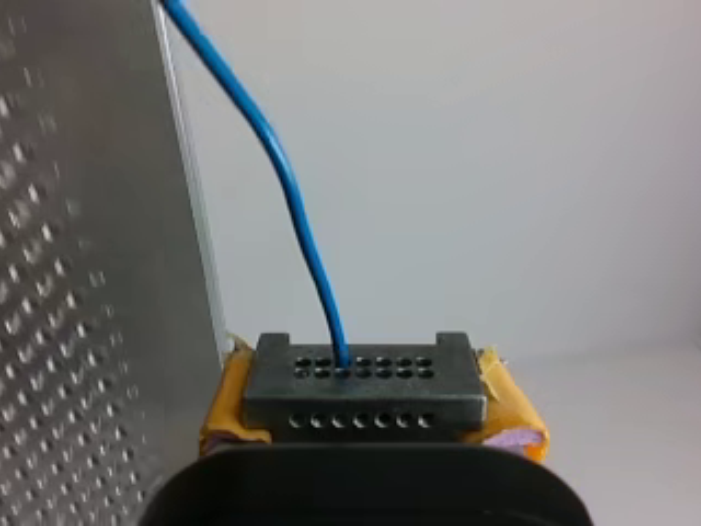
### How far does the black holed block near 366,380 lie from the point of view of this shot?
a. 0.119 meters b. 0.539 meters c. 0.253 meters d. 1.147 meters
a

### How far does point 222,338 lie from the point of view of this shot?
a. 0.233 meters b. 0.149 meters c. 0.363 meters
c

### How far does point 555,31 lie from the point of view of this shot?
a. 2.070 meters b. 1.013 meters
b

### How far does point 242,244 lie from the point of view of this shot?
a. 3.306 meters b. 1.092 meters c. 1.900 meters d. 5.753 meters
b

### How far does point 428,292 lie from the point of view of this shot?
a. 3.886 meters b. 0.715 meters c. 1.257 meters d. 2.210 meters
c

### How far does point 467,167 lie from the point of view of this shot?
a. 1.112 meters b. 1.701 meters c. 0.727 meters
a

